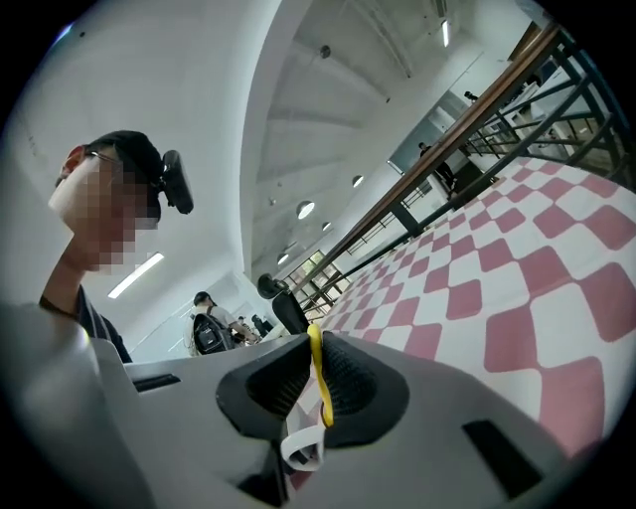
Find which of the surface at (262, 155) and the surface at (387, 325) lies farther from the camera.
[A] the surface at (387, 325)
[B] the surface at (262, 155)
B
I want the one farther from the camera, the surface at (346, 262) or the surface at (380, 151).
[A] the surface at (380, 151)
[B] the surface at (346, 262)
B
Are the camera and the surface at (410, 208) separated by more than 3 m?
[A] Yes
[B] No
A
Are the camera and the surface at (220, 194) separated by more than 0.81 m?
[A] No
[B] Yes
B
I'd like the distance from the camera to the surface at (291, 137).
[A] 0.68 m
[B] 2.90 m
[C] 1.40 m
B
The surface at (380, 151) to the surface at (262, 155), how far?
[A] 2.29 m
[B] 4.71 m
B
